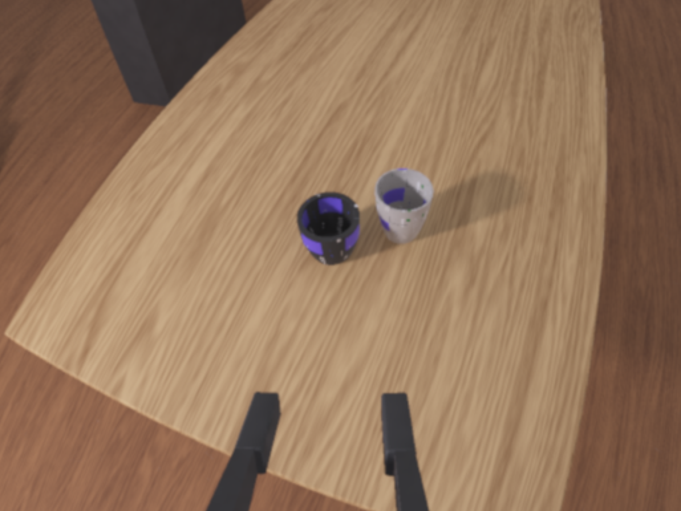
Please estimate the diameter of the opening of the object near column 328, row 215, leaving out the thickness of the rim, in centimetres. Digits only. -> 4.9
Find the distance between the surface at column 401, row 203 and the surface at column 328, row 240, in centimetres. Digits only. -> 10.4
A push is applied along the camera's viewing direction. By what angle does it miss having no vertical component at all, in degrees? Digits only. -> 56
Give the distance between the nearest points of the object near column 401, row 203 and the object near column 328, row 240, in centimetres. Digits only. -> 1.8
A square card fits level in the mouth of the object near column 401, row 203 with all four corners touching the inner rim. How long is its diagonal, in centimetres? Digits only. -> 5.1
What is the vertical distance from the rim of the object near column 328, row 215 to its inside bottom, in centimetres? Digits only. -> 5.0
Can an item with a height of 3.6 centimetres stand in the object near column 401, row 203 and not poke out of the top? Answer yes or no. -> Yes
